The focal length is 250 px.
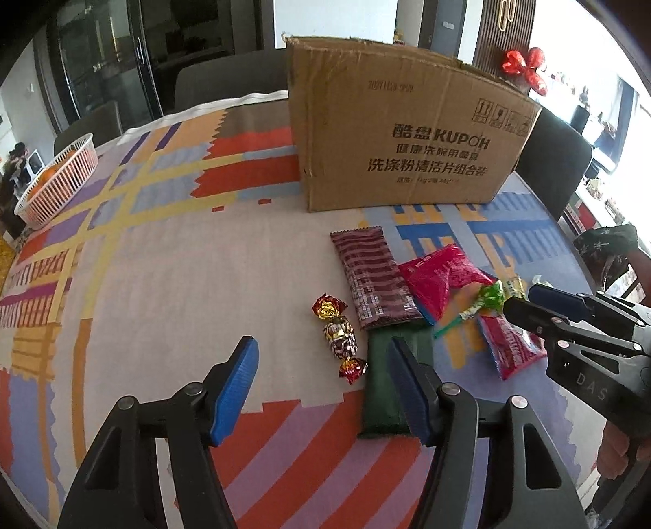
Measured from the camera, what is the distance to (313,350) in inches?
6.50

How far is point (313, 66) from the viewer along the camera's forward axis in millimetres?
114

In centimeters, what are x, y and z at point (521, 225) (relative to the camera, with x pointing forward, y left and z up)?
(24.2, -25.7, 6.7)

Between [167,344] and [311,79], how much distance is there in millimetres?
214

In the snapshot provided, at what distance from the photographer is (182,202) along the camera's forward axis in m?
0.25

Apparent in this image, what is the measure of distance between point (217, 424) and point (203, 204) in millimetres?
242

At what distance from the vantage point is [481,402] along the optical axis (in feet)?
0.22

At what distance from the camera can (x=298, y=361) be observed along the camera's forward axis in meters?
0.16

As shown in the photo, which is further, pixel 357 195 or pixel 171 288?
pixel 357 195

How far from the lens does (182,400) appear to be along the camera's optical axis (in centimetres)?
6.5

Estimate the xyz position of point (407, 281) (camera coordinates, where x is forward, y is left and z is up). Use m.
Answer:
(0.185, -0.065, -0.003)

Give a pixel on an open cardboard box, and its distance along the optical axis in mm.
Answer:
[407,130], 163 mm

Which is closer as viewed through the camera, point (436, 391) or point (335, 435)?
point (436, 391)

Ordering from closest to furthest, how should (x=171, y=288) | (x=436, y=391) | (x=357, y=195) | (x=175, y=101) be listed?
(x=436, y=391) → (x=171, y=288) → (x=357, y=195) → (x=175, y=101)

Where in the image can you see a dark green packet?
(387, 383)

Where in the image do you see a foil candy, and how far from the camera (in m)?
[340, 332], 0.153 m

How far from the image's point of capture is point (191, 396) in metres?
0.07

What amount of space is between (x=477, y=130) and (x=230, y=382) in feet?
0.82

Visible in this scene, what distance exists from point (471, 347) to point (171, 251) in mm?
277

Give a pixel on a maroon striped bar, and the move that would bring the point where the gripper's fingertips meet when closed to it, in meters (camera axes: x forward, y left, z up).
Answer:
[372, 278], offset (0.053, -0.038, 0.033)

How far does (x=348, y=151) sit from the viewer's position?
0.18m
